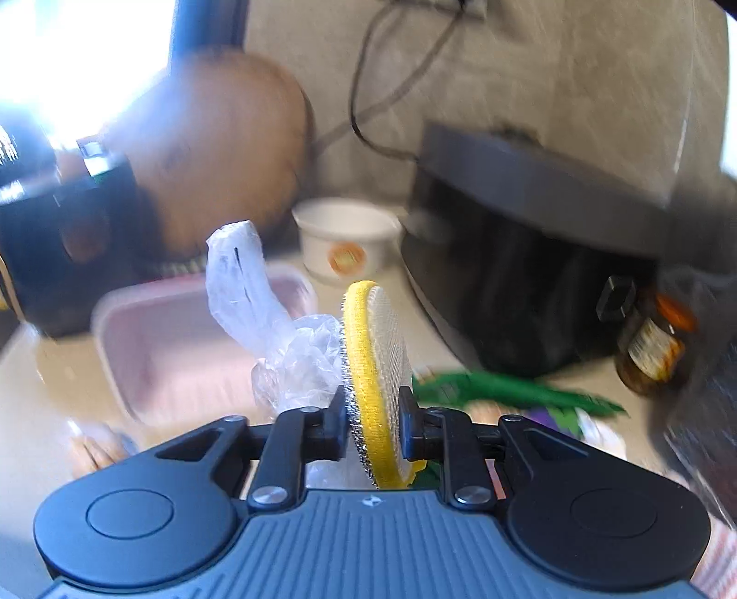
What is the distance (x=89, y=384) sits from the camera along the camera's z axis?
247mm

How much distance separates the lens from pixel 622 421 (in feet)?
0.926

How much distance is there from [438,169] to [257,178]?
0.222 meters

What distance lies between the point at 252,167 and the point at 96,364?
0.299 meters

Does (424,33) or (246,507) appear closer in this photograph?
(246,507)

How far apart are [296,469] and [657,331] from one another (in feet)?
1.363

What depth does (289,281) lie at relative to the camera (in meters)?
0.256

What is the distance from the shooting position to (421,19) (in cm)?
41.8

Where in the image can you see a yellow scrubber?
(375, 369)

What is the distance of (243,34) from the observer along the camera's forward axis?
39.3cm

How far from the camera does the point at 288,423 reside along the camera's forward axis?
0.275 feet

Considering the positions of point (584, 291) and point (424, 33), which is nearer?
point (584, 291)

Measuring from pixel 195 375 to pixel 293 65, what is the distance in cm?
45.9

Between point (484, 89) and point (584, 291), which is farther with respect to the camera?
point (484, 89)

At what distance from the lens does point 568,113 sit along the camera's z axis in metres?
0.488

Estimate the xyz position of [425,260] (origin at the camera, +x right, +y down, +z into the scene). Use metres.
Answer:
(0.064, -0.044, 0.386)

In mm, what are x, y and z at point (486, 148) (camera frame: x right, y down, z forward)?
(100, -130, 261)

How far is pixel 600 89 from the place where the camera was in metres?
0.399
